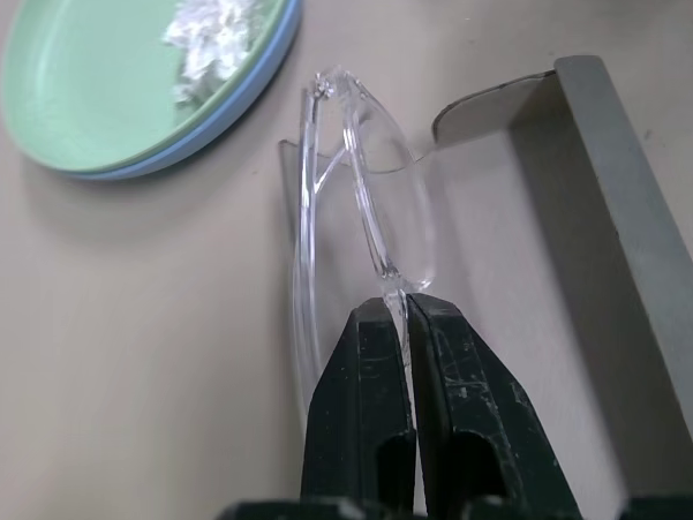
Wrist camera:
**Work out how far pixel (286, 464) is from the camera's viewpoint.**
166 mm

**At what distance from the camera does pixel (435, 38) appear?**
185 mm

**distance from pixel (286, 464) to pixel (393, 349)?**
115 mm

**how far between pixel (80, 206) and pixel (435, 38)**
194 mm

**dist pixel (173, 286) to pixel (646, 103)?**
196 mm

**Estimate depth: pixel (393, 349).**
74 mm

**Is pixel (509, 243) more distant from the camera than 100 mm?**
yes

